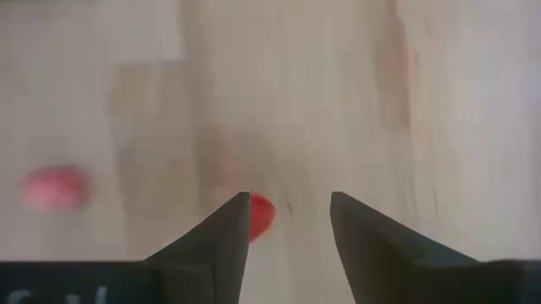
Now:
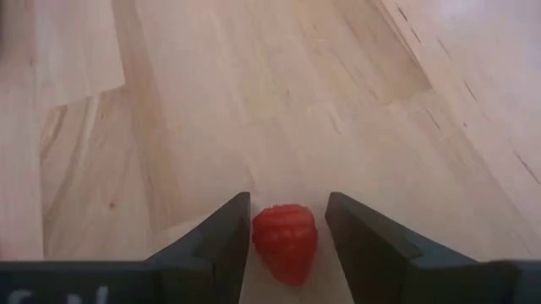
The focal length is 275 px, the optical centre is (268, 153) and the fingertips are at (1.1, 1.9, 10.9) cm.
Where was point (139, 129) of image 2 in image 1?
[195, 106]
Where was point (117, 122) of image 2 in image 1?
[176, 94]
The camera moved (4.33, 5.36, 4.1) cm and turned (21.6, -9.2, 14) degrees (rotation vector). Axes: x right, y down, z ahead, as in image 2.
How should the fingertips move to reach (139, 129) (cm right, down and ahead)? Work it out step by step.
Match in image 1: (195, 106)
Lens distortion: small
With the camera's turn undone = (195, 106) rotated by (-21.6, 9.2, -14) degrees = (244, 224)
Parallax in x = 244 - 139 = 105 px
Pixels from centre = 244 - 268 = -24 px
Depth = (focal length × move right - pixels from centre × move ahead) / parallax = (275 × 4.33 - (-24) × 4.1) / 105 = (1190.75 - (-98.4)) / 105 = 1289.15 / 105 = 12.3 cm
Right of the camera = (x - centre x) × depth / focal length = (139 - 268) × 12.3 / 275 = -5.8 cm
Down from the camera = (y - centre y) × depth / focal length = (129 - 153) × 12.3 / 275 = -1.1 cm
From the fingertips = (right, down, depth) - fingertips = (-5.8, -1.1, 12.3) - (1.1, 1.9, 10.9) = (-6.9, -3.0, 1.4) cm
Between the fingers? no
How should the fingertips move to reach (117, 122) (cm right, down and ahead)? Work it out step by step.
Match in image 1: (176, 94)
Lens distortion: small
With the camera's turn undone = (176, 94) rotated by (-21.6, 9.2, -14) degrees = (224, 216)
Parallax in x = 224 - 117 = 107 px
Pixels from centre = 224 - 268 = -44 px
Depth = (focal length × move right - pixels from centre × move ahead) / parallax = (275 × 4.33 - (-44) × 4.1) / 107 = (1190.75 - (-180.4)) / 107 = 1371.15 / 107 = 12.8 cm
Right of the camera = (x - centre x) × depth / focal length = (117 - 268) × 12.8 / 275 = -7.0 cm
Down from the camera = (y - centre y) × depth / focal length = (122 - 153) × 12.8 / 275 = -1.4 cm
From the fingertips = (right, down, depth) - fingertips = (-7.0, -1.4, 12.8) - (1.1, 1.9, 10.9) = (-8.1, -3.3, 1.9) cm
Between the fingers? no
